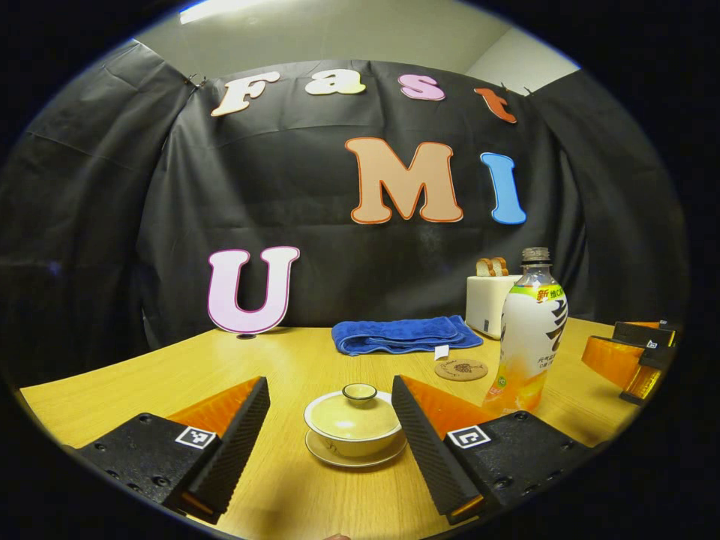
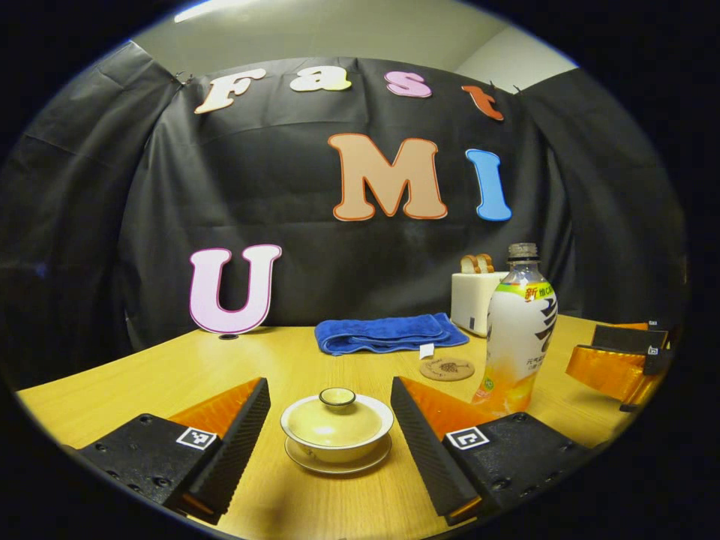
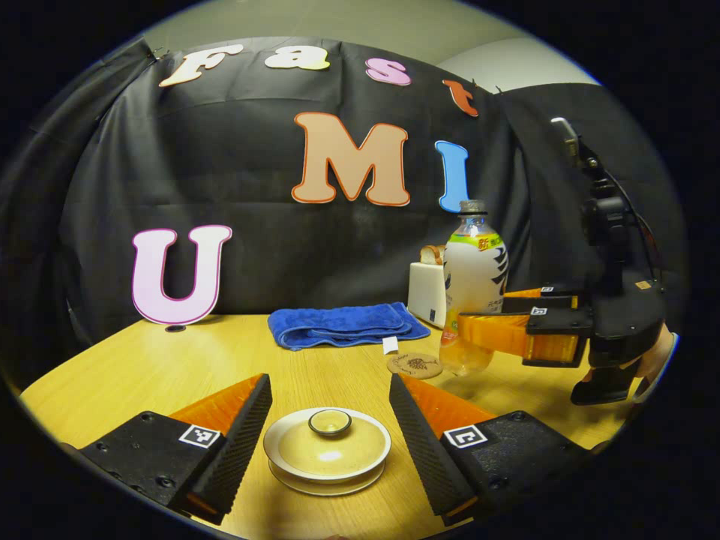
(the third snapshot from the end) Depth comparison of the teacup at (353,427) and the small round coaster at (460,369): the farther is the small round coaster.
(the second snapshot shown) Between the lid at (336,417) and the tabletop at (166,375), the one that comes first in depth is the lid.
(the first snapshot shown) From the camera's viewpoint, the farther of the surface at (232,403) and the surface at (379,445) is the surface at (379,445).
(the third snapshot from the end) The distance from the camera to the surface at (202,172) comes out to 68 cm.
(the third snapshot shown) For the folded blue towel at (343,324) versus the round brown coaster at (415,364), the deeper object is the folded blue towel.
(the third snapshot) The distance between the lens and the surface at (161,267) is 50 cm.
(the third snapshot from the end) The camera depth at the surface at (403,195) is 70 cm.
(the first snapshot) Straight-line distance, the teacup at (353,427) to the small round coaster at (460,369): 28 cm.
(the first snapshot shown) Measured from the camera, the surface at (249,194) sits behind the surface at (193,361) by 34 cm.
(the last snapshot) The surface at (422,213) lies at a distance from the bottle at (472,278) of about 58 cm.
